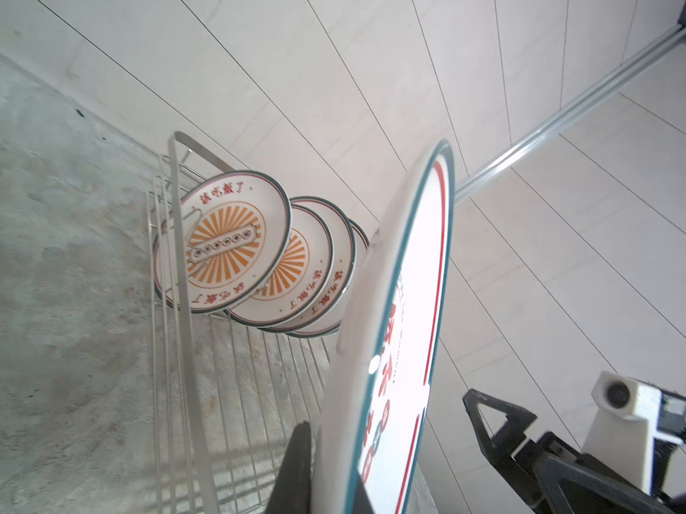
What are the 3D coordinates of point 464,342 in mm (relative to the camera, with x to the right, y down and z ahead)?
(311, 212, 777)

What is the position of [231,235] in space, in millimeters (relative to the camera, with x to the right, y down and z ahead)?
(-134, -23, 331)

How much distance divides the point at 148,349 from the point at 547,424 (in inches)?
30.72

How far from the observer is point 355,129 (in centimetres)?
63.4

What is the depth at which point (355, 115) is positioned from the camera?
61.2 cm

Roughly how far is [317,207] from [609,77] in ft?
2.73

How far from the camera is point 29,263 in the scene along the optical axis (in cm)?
22.8

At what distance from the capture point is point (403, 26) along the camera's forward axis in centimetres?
52.2

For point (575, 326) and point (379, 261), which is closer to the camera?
point (379, 261)

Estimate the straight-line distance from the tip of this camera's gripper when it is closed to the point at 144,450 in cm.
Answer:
23.4

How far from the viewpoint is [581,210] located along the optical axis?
0.75 meters

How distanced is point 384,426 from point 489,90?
28.95 inches

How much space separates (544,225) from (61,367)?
93.7 centimetres

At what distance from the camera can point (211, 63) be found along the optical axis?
44.7 centimetres

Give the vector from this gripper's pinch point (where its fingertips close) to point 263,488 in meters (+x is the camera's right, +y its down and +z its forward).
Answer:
(-0.078, 0.186, 0.209)

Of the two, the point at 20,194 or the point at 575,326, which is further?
the point at 575,326

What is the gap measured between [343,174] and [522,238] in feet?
1.59

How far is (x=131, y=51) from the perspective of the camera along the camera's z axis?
0.40 m

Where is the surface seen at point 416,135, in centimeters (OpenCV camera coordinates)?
(16.4, -26.2, 70.5)

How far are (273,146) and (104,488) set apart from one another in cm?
54.9

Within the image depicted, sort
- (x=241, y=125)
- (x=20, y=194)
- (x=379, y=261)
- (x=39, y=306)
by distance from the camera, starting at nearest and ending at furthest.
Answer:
(x=379, y=261), (x=39, y=306), (x=20, y=194), (x=241, y=125)

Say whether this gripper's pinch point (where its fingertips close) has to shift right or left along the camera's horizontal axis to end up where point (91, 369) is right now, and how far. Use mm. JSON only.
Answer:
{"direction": "left", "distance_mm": 209}

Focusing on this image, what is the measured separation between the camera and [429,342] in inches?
8.90

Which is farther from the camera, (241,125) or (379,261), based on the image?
(241,125)

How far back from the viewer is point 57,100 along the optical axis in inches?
14.00

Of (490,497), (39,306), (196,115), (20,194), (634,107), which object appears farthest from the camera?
(634,107)

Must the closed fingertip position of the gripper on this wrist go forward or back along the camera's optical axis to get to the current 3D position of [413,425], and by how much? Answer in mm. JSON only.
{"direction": "forward", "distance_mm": 119}
